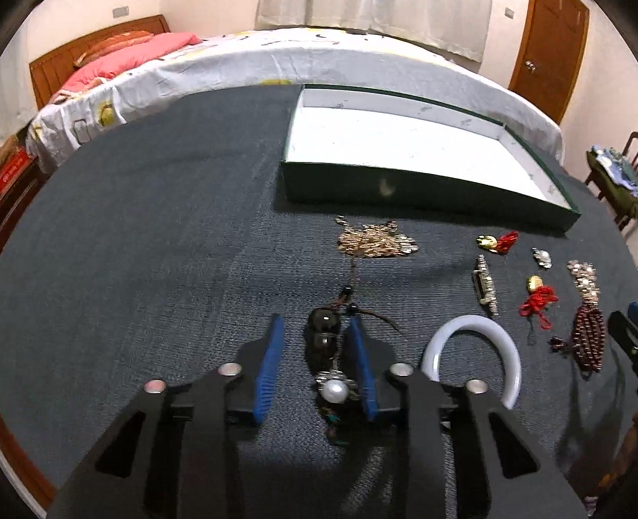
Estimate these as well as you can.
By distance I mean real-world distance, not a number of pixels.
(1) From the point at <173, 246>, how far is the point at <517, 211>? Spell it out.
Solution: Twenty-nine centimetres
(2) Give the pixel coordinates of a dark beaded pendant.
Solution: <323, 335>
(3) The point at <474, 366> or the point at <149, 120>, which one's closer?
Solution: The point at <474, 366>
